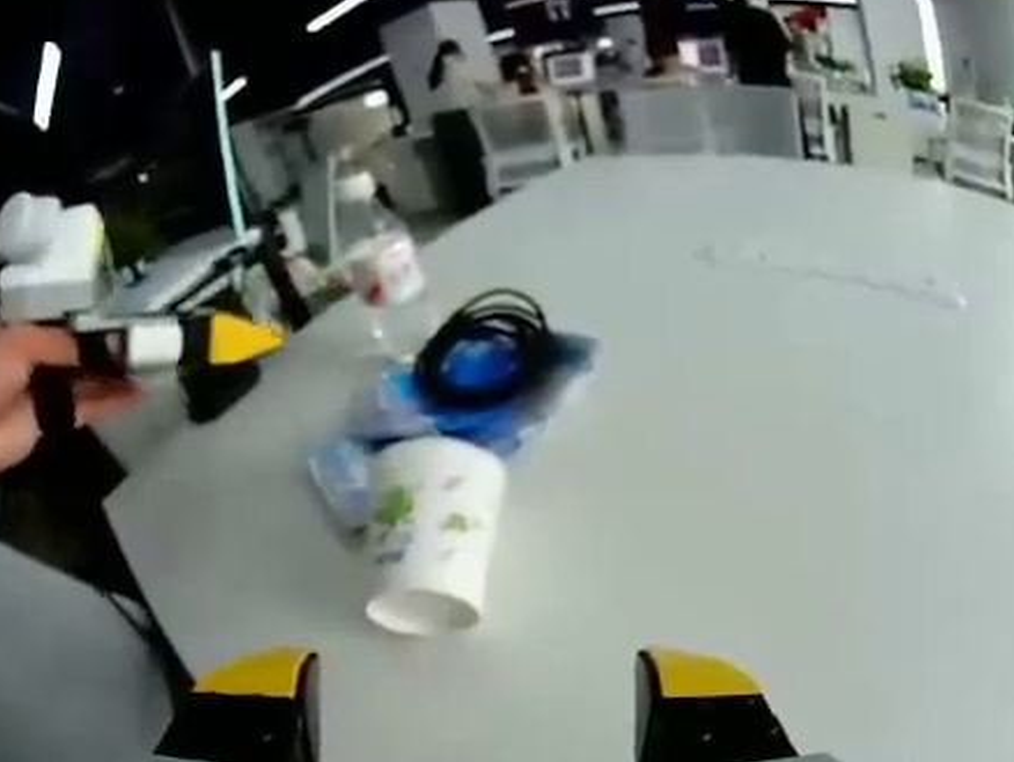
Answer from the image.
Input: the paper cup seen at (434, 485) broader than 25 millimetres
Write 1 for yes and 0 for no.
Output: 1
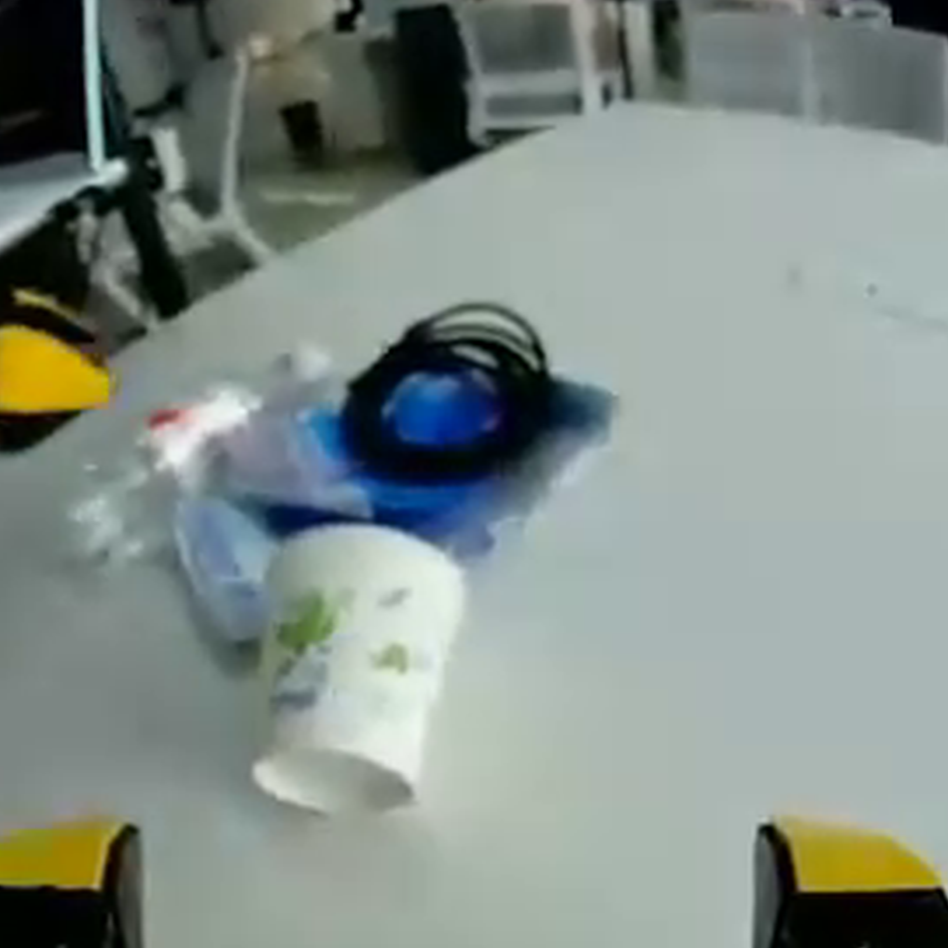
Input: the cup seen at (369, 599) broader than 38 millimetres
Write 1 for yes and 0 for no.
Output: 1
